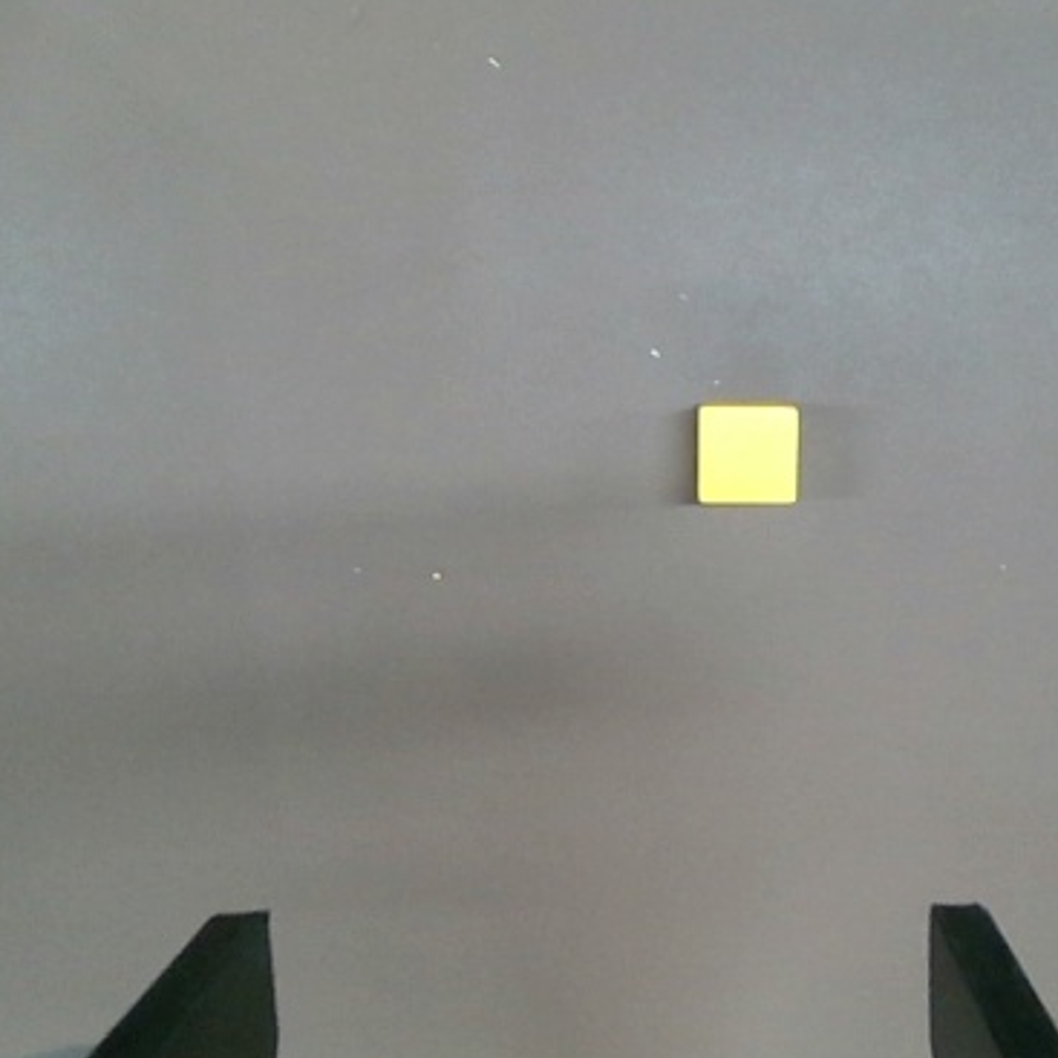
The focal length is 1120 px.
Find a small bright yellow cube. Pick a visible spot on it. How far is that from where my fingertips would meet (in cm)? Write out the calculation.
Where the fingertips would meet: pixel (602, 929), depth ≈ 16.4 cm
Small bright yellow cube: pixel (742, 439), depth ≈ 56.1 cm
Forward = object depth − fingertip depth = 56.1 − 16.4 = 39.7 cm
Right of the fingertips ≈ 4.4 cm
Down from the fingertips ≈ -10.2 cm
Straight-line distance = √(forward² + right² + down²) = √(39.7² + 4.4² + (-10.2)²) = 41.2 cm
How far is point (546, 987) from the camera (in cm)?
65.9
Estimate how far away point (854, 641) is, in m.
0.623
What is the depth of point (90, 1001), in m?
0.667
